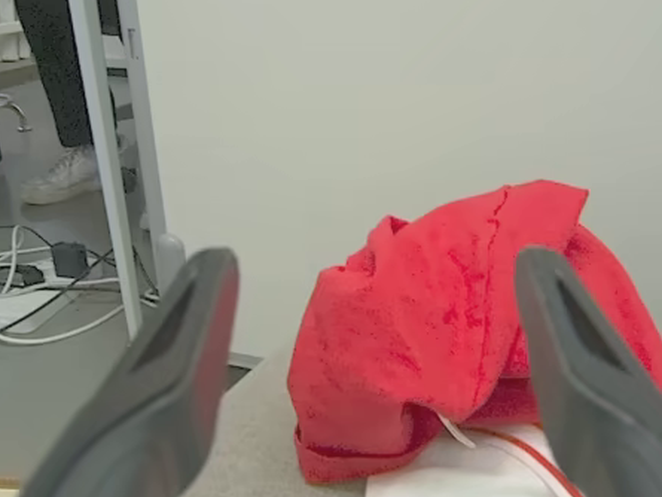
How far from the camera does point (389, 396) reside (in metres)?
0.290

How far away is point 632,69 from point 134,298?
815 mm

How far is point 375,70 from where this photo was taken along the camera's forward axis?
2.626ft

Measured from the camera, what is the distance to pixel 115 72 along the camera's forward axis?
114.1 cm

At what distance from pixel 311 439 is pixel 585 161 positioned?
1.718ft

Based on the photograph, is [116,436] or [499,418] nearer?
[116,436]

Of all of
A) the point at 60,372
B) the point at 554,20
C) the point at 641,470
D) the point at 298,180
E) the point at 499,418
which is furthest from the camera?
the point at 60,372

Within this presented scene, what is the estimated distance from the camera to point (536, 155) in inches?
29.70

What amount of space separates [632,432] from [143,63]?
36.61 inches

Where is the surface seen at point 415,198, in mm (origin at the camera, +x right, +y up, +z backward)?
(102, 59, -833)

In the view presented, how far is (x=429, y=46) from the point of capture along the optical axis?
76.6cm

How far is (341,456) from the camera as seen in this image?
1.071ft

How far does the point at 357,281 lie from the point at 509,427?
9.7 cm

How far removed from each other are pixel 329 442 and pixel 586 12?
54.4 centimetres

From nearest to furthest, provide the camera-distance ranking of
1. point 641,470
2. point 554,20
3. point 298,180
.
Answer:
point 641,470, point 554,20, point 298,180

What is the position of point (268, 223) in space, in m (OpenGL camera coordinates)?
(-0.076, 0.033, -0.936)

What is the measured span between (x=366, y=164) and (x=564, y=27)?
0.269 m

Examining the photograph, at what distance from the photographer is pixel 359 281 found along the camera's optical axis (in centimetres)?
32.5

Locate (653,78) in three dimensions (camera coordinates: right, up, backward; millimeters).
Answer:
(317, 168, -676)

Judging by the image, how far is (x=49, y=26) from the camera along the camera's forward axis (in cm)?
136.0

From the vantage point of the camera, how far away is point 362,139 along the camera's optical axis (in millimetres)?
837

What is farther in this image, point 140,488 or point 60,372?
point 60,372
